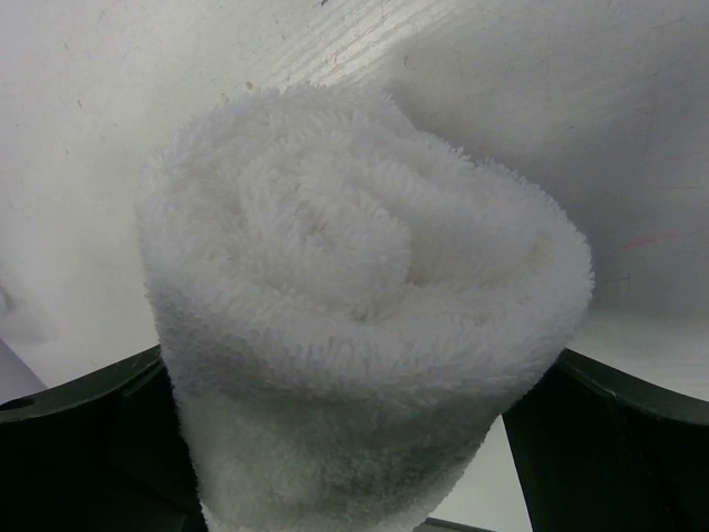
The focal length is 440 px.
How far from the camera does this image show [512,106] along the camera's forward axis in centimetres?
12.1

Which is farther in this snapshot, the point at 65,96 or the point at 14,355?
the point at 14,355

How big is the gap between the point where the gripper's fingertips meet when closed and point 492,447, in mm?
110

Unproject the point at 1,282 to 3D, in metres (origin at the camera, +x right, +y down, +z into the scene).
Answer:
(-0.378, 0.009, 0.450)

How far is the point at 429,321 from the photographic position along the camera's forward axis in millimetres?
78

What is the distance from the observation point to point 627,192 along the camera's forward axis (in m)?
0.12

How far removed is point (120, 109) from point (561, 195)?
0.20 metres

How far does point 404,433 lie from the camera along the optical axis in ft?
0.26

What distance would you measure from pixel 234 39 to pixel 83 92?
4.19 inches

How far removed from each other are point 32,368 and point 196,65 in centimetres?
63.9

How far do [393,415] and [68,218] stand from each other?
1.002 ft

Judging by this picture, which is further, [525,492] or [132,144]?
[132,144]

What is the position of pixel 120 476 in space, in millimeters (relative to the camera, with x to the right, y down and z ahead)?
(-46, 38, 81)

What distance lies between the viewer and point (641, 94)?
10.5 cm

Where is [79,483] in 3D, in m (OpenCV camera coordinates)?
(-0.046, 0.034, 0.069)

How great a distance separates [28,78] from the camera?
22.4cm

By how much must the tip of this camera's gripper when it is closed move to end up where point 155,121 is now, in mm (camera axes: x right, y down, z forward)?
(-92, -86, 46)

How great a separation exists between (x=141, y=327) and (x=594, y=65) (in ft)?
1.10

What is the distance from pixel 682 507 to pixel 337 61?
138 mm

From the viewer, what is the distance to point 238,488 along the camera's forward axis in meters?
0.09

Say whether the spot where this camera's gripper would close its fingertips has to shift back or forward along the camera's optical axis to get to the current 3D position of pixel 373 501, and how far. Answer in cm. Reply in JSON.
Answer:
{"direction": "back", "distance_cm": 5.4}

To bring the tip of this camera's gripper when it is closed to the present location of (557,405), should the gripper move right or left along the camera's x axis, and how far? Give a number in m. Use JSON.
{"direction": "right", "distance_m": 0.044}

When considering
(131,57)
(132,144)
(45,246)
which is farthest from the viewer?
(45,246)

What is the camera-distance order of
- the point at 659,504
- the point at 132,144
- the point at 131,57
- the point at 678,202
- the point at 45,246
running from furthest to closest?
the point at 45,246, the point at 132,144, the point at 131,57, the point at 678,202, the point at 659,504

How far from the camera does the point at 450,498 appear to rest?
25.4 centimetres

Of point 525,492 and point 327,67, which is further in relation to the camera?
point 327,67

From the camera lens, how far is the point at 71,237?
30.5 centimetres
